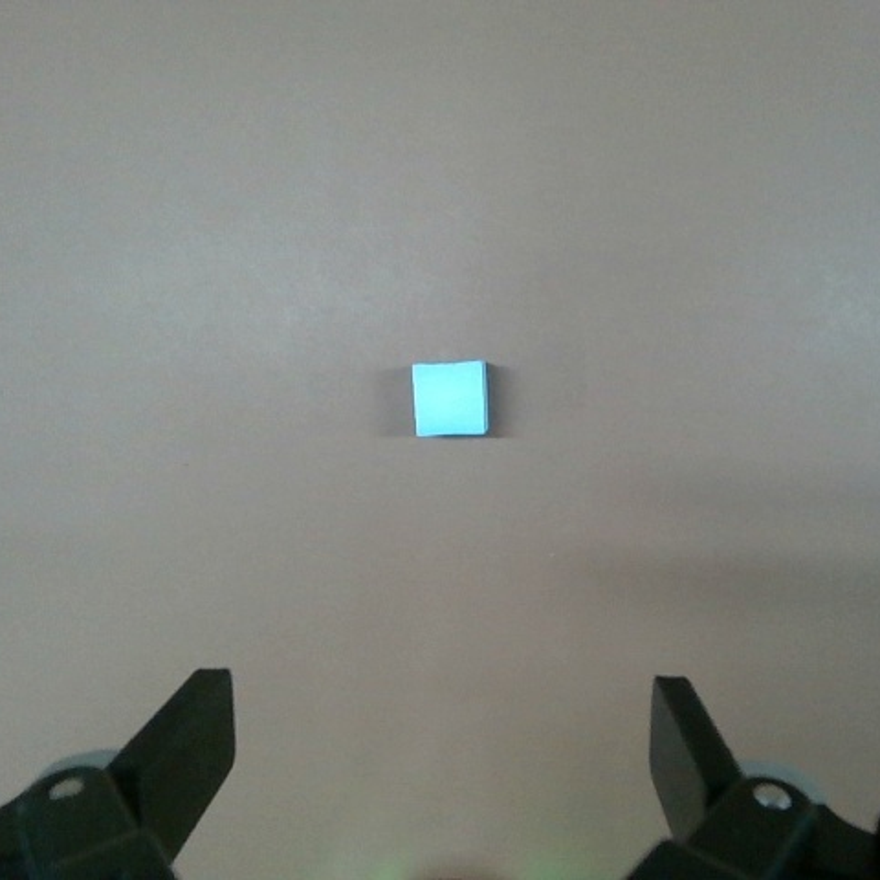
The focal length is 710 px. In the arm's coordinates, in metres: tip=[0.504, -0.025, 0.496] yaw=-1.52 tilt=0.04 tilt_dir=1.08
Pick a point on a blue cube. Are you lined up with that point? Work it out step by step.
Blue cube: at (450, 398)
Spot straight below the gripper: (498, 478)
Error right in the image ≈ -0.037 m
Error up in the image ≈ 0.075 m
Image right, in the arm's axes = (cos(yaw), sin(yaw)) = (cos(-1.52), sin(-1.52)) = (0.051, -0.999)
Image up, in the arm's axes = (-sin(yaw), cos(yaw)) = (0.999, 0.051)
Move = error right · image right + error up · image up = -0.037 · (0.051, -0.999) + 0.075 · (0.999, 0.051) = (0.073, 0.041) m
New position = tip + move = (0.504, -0.025) + (0.073, 0.041) = (0.577, 0.016) m
Distance to move = √(0.073² + 0.041²) = 0.084 m
Lined up (within 0.02 m)? 0.084 ≥ 0.02, so no
